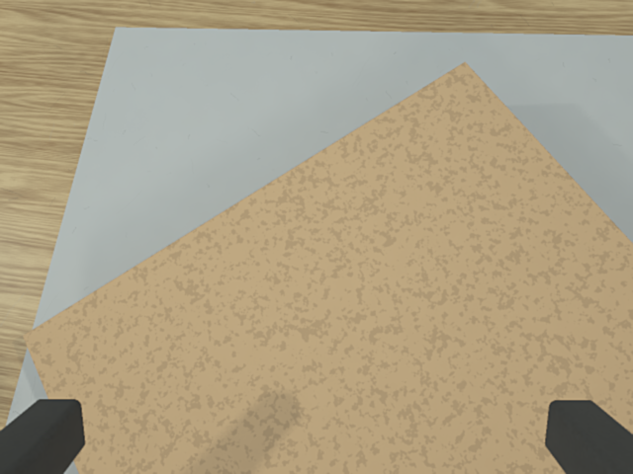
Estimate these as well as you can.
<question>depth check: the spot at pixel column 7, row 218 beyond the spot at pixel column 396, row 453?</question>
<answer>yes</answer>
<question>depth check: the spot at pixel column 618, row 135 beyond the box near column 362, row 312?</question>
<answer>yes</answer>
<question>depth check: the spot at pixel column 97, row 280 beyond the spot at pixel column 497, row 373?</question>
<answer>yes</answer>
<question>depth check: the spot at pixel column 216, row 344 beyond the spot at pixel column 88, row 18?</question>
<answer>no</answer>
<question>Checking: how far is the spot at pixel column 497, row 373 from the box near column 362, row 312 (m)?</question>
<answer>0.061</answer>
